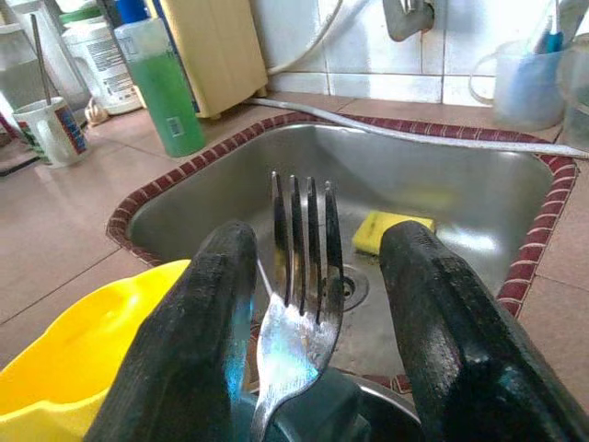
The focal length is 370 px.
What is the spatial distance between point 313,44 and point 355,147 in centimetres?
18.3

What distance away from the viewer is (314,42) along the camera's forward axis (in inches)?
22.25

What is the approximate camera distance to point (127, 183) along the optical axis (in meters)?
0.489

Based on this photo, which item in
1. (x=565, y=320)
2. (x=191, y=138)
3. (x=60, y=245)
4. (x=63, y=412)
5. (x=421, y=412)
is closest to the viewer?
(x=421, y=412)

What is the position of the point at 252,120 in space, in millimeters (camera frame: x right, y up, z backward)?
(-68, 149, -587)

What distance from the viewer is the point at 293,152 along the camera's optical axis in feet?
1.915

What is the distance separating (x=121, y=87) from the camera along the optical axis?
0.746m

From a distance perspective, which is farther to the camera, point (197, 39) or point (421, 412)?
point (197, 39)

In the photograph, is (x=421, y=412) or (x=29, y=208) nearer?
(x=421, y=412)

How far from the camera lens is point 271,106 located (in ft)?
2.031

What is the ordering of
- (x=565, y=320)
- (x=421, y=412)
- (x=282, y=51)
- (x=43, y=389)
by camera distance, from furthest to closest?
1. (x=282, y=51)
2. (x=565, y=320)
3. (x=43, y=389)
4. (x=421, y=412)

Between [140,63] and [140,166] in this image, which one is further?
[140,166]

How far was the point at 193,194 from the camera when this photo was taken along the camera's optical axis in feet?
1.646

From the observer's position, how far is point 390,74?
1.724ft

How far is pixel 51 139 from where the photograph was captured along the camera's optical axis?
55.8 centimetres

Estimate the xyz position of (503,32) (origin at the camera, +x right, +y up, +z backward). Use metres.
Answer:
(0.233, 0.202, -0.411)

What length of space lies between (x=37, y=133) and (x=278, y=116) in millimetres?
369

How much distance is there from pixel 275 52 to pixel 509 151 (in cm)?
42.3

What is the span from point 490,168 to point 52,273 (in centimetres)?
46.1

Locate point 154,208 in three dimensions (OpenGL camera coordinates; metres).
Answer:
(-0.176, 0.007, -0.461)

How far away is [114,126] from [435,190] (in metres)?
0.601

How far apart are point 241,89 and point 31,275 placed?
0.404m

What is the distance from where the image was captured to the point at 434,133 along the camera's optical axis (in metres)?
0.438
